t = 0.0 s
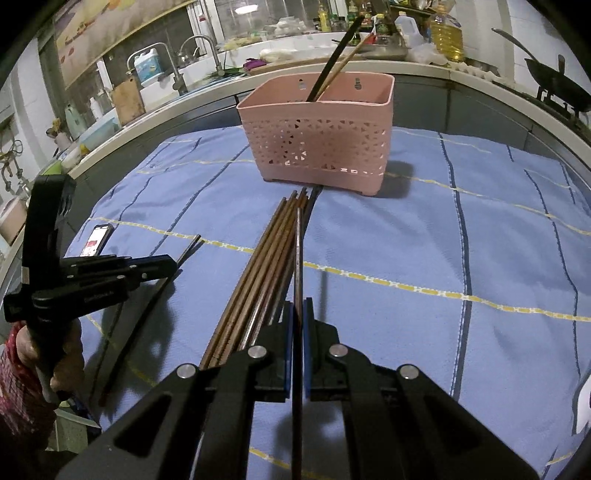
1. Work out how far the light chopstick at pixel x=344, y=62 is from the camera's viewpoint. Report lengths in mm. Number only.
193
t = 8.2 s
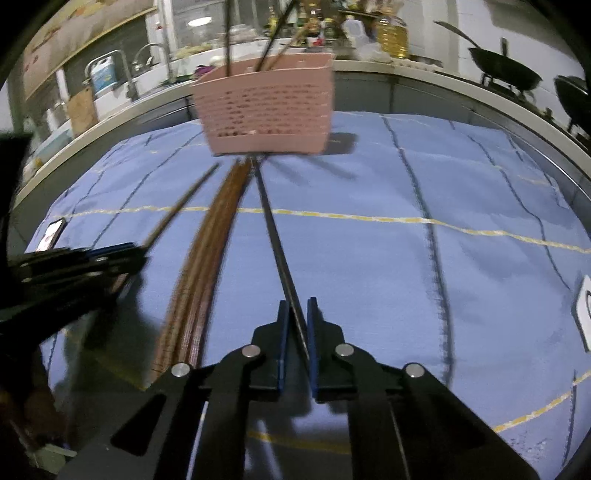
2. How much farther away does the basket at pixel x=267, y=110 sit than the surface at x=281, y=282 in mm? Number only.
67
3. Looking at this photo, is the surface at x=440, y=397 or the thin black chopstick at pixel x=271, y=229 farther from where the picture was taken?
thin black chopstick at pixel x=271, y=229
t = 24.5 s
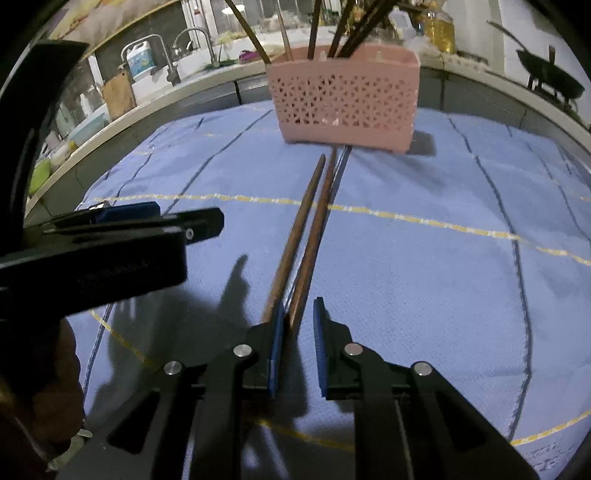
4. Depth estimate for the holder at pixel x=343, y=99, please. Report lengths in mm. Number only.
189
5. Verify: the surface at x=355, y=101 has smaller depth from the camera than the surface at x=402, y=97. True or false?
False
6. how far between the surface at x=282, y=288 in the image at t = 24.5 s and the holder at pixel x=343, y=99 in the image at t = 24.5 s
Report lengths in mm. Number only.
192
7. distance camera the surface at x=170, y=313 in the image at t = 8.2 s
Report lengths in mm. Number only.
129
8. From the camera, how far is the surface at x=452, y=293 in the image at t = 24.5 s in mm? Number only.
117
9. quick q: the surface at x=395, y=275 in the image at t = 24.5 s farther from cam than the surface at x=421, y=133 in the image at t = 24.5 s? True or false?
False
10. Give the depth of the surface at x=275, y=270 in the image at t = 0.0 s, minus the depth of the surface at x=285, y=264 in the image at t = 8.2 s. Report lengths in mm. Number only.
43
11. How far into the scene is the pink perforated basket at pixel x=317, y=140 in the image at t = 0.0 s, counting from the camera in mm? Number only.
205
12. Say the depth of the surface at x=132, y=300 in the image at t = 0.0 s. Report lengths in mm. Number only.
202
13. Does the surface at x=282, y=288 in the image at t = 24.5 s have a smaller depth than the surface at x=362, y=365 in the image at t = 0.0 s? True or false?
False
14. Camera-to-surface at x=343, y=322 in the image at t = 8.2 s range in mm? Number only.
122
